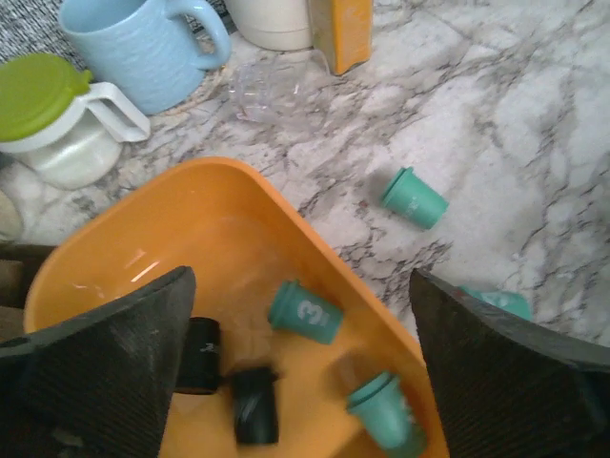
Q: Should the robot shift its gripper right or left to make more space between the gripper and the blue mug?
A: right
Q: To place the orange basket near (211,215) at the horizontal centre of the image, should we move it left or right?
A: right
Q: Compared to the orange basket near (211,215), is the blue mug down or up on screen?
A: up
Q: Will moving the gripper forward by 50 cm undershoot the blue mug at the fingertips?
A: no
